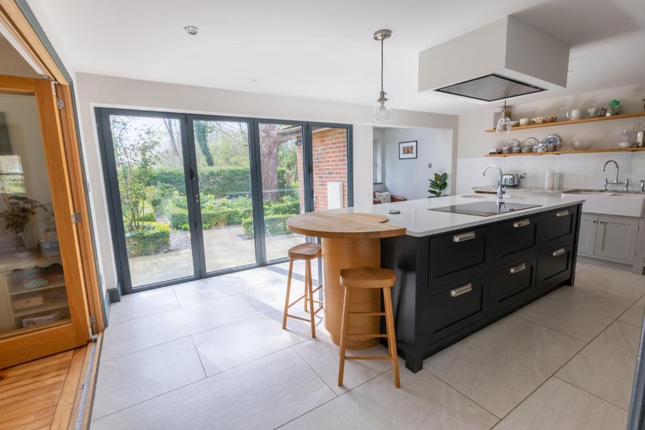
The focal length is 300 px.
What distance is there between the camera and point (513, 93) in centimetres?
279

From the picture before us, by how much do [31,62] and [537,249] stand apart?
4.00 meters

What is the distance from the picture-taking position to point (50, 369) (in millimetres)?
2117

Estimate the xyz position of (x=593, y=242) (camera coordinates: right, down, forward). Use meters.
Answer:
(3.47, 0.35, 3.86)

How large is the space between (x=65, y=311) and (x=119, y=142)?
172 cm

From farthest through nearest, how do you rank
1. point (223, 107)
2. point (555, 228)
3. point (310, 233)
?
point (223, 107)
point (555, 228)
point (310, 233)

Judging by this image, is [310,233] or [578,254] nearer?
[310,233]

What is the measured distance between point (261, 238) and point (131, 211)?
1.54 meters

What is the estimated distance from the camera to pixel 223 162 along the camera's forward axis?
148 inches

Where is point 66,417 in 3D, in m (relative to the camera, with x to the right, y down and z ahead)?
(-1.45, 1.14, 1.70)

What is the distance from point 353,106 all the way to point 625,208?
11.7ft

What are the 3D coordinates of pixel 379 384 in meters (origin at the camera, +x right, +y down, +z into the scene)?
(0.35, 1.05, 1.86)

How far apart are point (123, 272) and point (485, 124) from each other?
6.05 m

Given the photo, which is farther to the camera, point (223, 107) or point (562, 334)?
point (223, 107)

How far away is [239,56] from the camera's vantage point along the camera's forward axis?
8.44ft

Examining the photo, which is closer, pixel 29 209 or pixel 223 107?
pixel 29 209

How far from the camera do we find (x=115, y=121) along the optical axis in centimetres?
316

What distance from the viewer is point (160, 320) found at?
2758 mm

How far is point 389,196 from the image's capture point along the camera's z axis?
7.37 metres

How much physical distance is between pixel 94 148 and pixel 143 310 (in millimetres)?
1661

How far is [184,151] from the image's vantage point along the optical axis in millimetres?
3492

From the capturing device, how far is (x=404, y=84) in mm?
3590

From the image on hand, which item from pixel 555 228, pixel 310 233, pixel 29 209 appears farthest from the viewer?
pixel 555 228
